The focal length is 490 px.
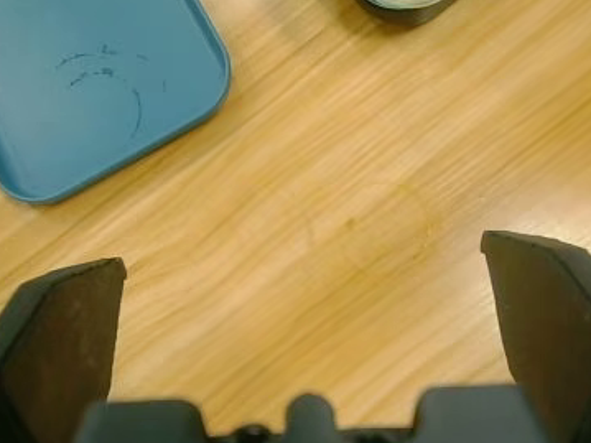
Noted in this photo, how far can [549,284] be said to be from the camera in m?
0.093

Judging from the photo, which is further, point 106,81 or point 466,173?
point 106,81

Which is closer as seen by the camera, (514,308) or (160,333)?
(514,308)

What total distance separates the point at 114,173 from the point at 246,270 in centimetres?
11.0

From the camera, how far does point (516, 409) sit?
2.04 inches

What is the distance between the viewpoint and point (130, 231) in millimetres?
317

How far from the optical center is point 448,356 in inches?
10.73

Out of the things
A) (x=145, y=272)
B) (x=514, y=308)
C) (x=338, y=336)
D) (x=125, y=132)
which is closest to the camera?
(x=514, y=308)

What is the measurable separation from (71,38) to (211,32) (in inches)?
3.97

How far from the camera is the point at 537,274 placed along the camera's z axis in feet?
0.320

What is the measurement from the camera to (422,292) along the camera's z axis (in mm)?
285

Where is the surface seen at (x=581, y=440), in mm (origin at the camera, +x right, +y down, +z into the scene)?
(49, 37, 78)

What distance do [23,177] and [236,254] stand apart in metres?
0.153

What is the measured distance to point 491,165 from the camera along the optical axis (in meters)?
0.301

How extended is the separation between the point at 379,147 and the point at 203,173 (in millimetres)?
112

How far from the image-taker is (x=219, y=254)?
306 millimetres

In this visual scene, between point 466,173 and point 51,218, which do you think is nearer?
point 466,173

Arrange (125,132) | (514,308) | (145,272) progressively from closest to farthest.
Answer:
(514,308) < (145,272) < (125,132)

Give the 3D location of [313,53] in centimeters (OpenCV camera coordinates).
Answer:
(1.2, -10.7, 33.5)

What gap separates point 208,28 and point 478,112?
0.180m

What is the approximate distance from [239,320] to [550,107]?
0.749 ft

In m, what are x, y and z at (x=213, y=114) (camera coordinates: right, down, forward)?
(-0.053, -0.068, 0.332)

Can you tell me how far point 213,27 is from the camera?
1.106 ft
